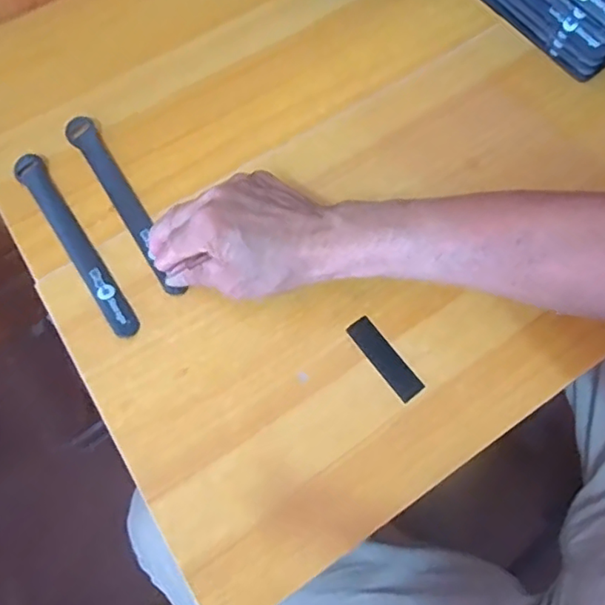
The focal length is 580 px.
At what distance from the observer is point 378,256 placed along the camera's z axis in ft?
1.217

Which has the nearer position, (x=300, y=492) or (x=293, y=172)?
(x=300, y=492)

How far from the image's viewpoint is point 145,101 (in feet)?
1.756

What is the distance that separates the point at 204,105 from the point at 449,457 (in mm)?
369

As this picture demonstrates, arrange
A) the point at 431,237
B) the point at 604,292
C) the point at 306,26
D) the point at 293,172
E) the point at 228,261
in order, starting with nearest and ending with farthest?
1. the point at 604,292
2. the point at 431,237
3. the point at 228,261
4. the point at 293,172
5. the point at 306,26

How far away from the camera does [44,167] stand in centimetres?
51.5

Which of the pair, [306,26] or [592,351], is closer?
[592,351]

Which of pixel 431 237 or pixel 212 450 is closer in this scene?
pixel 431 237

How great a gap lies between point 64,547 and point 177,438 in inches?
27.49

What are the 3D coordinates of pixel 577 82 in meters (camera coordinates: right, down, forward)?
(0.249, -0.199, 0.498)

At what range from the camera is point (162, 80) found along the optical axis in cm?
54.5

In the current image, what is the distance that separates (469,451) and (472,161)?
23.5 cm

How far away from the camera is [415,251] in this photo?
36.1 centimetres

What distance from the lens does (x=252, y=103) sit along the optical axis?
1.715 feet

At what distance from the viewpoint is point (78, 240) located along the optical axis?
483 millimetres

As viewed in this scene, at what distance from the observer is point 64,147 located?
1.706 feet

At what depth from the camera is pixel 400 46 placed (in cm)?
54.4

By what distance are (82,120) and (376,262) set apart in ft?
1.038

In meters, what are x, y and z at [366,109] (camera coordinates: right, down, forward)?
(0.060, -0.175, 0.514)

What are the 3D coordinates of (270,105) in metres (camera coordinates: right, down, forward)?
(-0.027, -0.179, 0.521)

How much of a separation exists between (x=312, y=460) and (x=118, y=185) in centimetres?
28.5

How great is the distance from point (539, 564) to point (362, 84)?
48.7 cm

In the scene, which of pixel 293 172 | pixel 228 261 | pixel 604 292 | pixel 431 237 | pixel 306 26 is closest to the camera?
pixel 604 292
